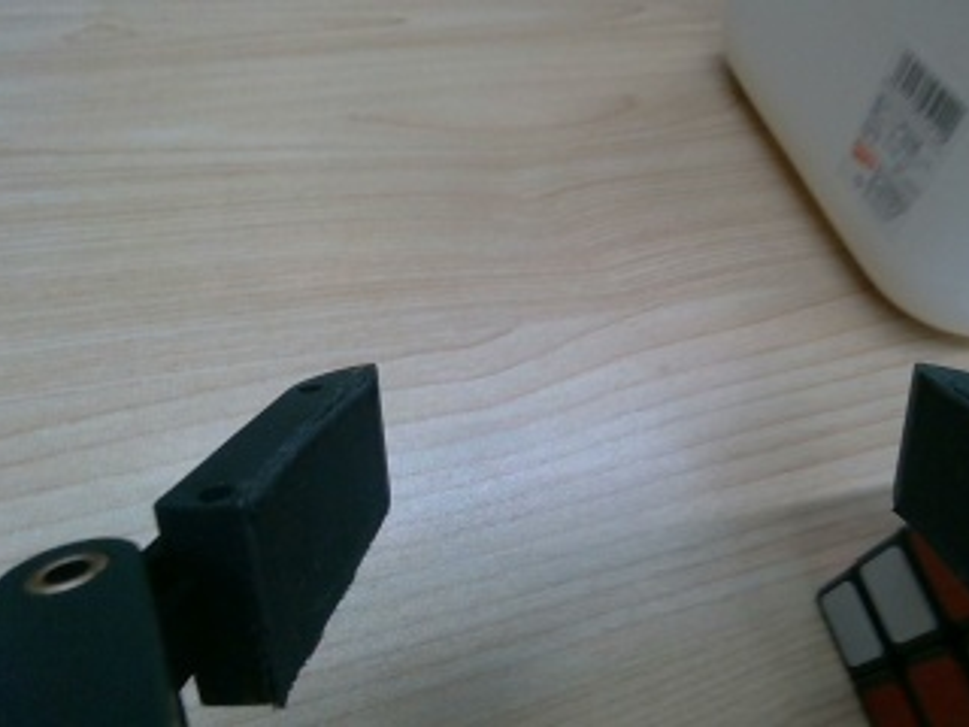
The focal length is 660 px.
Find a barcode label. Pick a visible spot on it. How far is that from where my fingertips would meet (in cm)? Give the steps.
Where the fingertips would meet: at (638, 401), depth: about 11.2 cm
Barcode label: at (909, 134), depth: about 15.9 cm
Ahead = object depth - fingertip depth = 15.9 - 11.2 = 4.7 cm
Right of the fingertips: about 7.1 cm
Down from the fingertips: about -6.2 cm
Straight-line distance = sqrt(ahead^2 + right^2 + down^2) = sqrt(4.7^2 + 7.1^2 + (-6.2)^2) = 10.5 cm
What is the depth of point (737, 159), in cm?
22.7
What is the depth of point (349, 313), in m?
0.171
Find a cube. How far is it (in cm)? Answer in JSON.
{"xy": [906, 628], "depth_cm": 11.5}
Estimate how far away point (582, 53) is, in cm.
25.2
